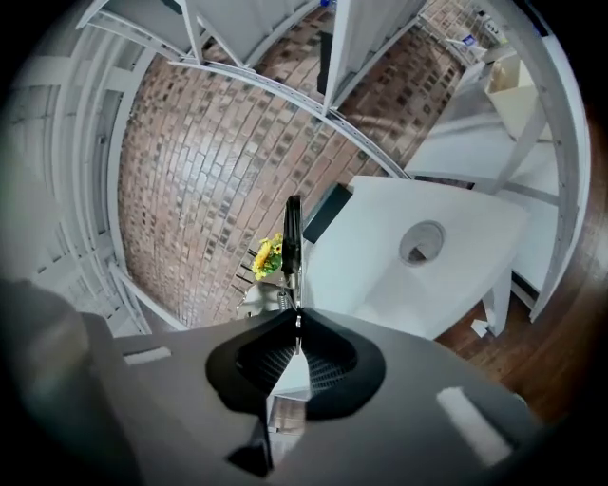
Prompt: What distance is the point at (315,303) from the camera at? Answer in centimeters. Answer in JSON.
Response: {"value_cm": 29.7}

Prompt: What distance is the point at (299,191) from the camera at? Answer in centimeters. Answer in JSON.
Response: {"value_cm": 62.3}

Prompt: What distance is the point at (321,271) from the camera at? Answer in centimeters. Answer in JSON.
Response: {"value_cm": 36.3}

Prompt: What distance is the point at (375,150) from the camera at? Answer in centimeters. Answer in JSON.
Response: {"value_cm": 46.3}

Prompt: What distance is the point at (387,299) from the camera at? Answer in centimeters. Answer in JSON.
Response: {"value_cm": 15.2}

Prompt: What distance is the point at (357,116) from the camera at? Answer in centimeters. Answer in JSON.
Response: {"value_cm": 45.7}

